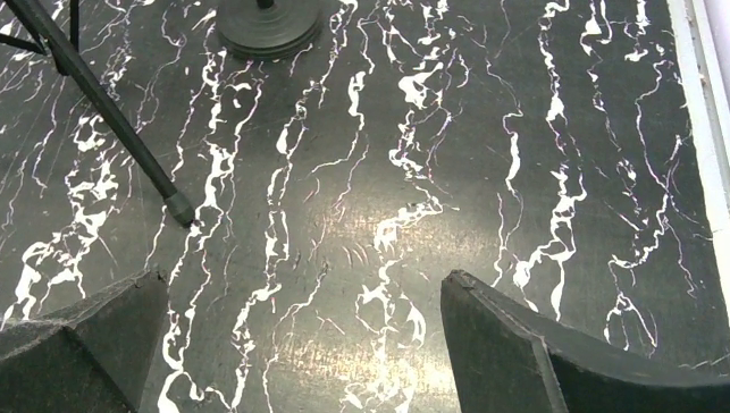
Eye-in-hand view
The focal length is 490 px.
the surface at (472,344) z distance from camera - 12.0cm
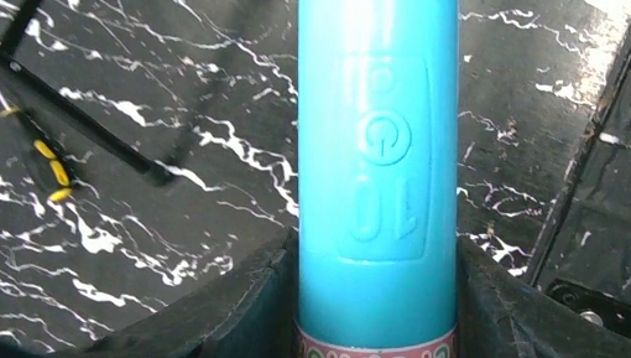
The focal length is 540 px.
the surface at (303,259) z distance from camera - 11.1cm
